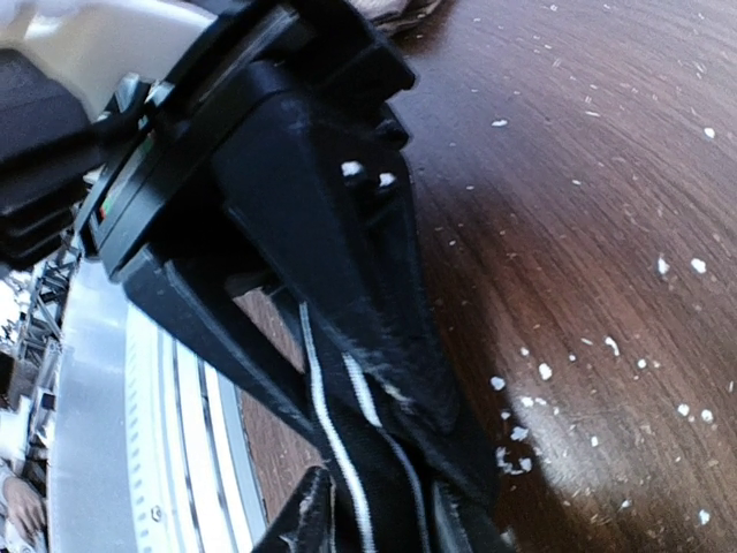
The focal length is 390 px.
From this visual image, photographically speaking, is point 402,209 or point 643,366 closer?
point 643,366

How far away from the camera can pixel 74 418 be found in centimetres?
34.8

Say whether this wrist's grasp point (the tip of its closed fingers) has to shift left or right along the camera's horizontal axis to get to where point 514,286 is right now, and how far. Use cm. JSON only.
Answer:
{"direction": "right", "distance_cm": 3.7}

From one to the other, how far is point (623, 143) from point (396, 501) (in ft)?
0.37

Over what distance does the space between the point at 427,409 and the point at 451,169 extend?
8.5 cm

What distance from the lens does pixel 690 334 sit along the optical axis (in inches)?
2.74

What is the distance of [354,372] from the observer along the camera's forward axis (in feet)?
0.27

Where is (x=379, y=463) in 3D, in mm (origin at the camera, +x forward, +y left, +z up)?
(76, -1, -40)

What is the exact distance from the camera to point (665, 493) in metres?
0.06

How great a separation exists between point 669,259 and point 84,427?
468mm

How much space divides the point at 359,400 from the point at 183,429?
0.15 m

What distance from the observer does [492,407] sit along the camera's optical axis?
0.10m

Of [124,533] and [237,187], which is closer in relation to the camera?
[237,187]

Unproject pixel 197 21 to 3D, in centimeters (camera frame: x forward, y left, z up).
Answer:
(6.2, 3.5, 5.1)

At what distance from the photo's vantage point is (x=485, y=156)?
0.12 m

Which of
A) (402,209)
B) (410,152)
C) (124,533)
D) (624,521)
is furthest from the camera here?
(124,533)

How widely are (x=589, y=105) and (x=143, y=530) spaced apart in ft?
1.01

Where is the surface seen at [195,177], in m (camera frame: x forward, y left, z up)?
(0.071, 0.036, 0.019)

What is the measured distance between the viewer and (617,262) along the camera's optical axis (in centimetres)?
8.7

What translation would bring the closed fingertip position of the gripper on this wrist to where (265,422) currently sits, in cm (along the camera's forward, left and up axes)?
(5.5, 4.6, -0.5)

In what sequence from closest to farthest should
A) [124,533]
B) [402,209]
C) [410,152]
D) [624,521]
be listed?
[624,521]
[402,209]
[410,152]
[124,533]

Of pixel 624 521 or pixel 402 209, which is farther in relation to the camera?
pixel 402 209

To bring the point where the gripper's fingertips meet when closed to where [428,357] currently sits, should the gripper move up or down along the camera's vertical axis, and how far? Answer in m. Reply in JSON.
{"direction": "up", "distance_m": 0.036}

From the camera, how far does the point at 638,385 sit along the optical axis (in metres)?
0.07

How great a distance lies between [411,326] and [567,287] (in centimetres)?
4.4

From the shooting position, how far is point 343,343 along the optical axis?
0.254ft

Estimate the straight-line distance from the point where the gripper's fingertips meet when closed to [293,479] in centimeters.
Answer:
5.1
